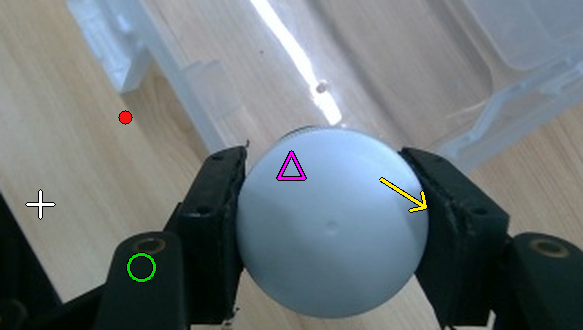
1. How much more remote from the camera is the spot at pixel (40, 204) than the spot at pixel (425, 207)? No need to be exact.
Close to 18cm.
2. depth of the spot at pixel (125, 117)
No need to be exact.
Somewhere near 27cm.
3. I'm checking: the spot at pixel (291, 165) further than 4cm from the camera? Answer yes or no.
Yes.
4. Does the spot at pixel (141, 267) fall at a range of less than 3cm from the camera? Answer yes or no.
No.
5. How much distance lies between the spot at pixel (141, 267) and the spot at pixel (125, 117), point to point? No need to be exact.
Looks like 23cm.
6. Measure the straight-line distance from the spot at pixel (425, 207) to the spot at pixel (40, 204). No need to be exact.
approx 27cm
